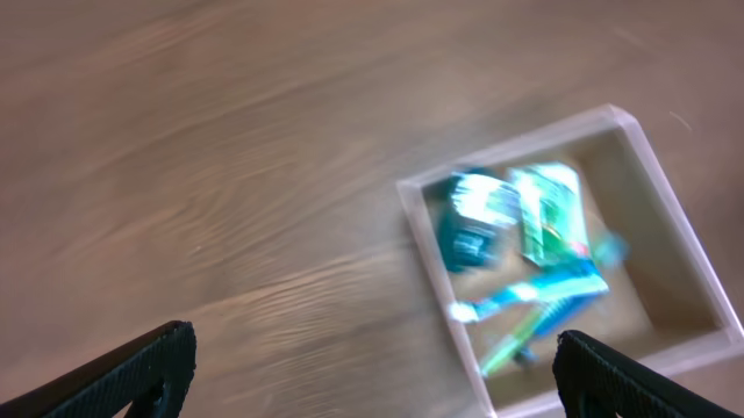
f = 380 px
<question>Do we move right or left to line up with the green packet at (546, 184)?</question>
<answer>Right for the green packet at (546, 184).</answer>
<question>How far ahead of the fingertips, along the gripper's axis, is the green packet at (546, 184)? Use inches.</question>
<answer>10.6 inches forward.</answer>
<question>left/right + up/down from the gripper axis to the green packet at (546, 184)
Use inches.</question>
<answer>Go 6.6 inches right and 2.6 inches down.</answer>
